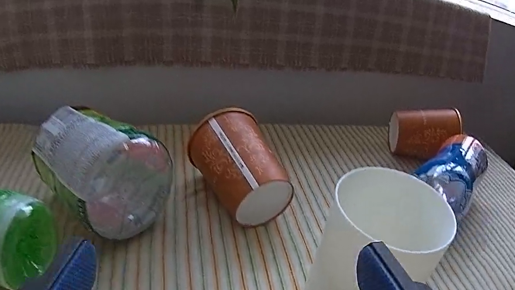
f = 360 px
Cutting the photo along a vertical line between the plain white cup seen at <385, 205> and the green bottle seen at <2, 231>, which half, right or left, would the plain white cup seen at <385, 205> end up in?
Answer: right
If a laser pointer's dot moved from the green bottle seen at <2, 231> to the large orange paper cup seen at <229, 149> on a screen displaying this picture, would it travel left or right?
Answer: right
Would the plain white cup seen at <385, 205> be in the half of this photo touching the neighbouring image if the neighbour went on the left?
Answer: no
